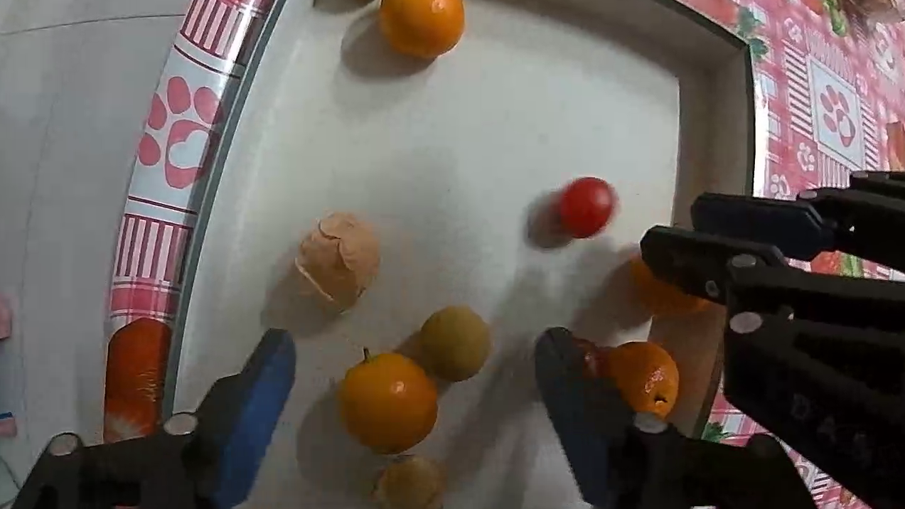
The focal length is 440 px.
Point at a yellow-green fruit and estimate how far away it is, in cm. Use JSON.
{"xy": [453, 338], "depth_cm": 14.5}
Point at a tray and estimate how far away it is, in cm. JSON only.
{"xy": [576, 72], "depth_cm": 17.8}
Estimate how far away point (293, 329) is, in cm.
16.7
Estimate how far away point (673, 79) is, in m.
0.18
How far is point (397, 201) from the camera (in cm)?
17.2
